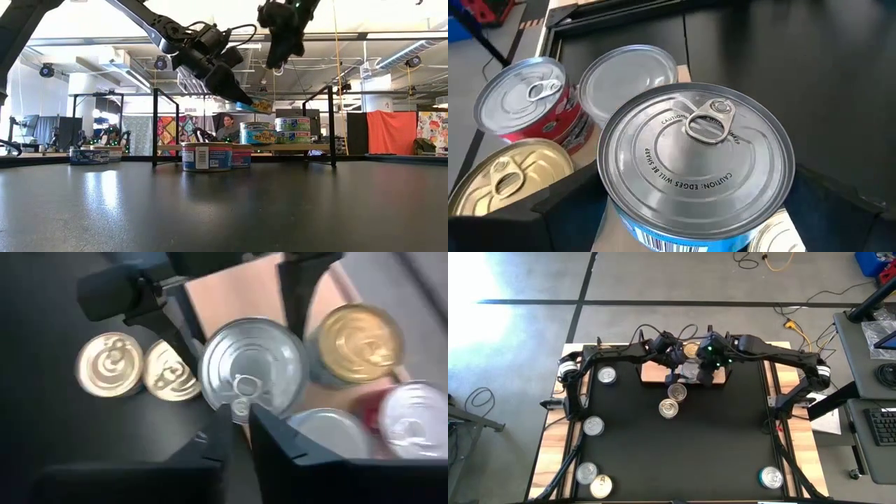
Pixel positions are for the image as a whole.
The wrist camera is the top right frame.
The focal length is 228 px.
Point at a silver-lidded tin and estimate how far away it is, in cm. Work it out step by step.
Pixel: (697, 161)
Opposite edges: (597, 167), (795, 167)
Span in the image = 795 - 597 = 198 px
True span ≈ 7.8 cm
Distance from the camera = focal length × true span / span in the image = 228 × 7.8 / 198 = 9.0 cm
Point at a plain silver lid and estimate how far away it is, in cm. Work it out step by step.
Pixel: (626, 73)
Opposite edges: (580, 104), (666, 51)
Span in the image = √((666 - 580)² + (104 - 51)²) = 101 px
True span ≈ 8.8 cm
Distance from the camera = focal length × true span / span in the image = 228 × 8.8 / 101 = 19.9 cm
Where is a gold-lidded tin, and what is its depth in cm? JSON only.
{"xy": [504, 183], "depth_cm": 16.2}
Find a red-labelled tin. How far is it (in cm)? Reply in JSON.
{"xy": [521, 94], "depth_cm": 20.4}
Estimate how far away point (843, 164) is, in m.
0.23
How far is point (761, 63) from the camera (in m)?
0.32
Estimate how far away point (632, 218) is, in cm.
7.9
